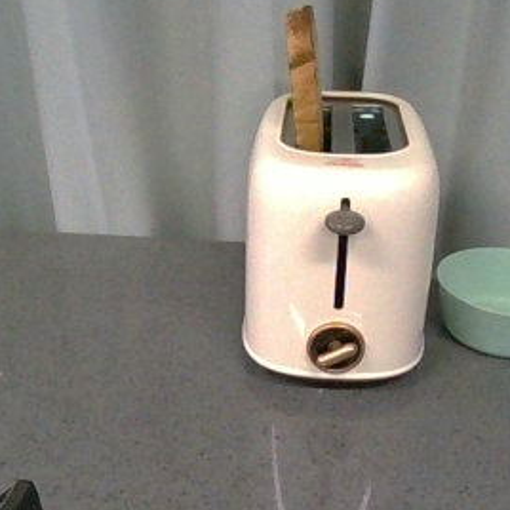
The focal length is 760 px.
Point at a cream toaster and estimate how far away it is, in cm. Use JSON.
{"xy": [341, 217], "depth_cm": 46.1}
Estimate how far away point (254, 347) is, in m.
0.555
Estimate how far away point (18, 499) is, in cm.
9.4
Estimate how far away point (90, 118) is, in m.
0.710
